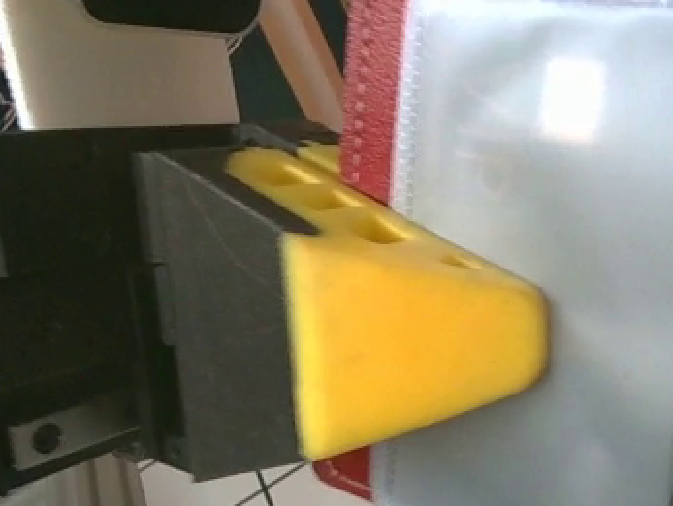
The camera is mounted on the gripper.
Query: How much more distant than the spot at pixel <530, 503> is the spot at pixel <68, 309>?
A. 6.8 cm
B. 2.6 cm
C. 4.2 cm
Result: B
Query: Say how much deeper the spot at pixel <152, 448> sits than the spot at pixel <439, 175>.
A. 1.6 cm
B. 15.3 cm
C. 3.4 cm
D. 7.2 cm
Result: C
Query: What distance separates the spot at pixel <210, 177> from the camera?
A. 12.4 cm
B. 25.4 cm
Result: A
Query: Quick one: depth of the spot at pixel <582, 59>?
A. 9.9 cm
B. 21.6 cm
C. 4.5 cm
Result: A
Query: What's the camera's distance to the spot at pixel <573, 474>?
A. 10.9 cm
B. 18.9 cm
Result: A
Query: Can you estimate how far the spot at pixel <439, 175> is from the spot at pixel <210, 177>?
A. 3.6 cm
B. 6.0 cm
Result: A
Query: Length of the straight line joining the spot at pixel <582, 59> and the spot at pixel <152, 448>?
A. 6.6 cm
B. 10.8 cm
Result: B
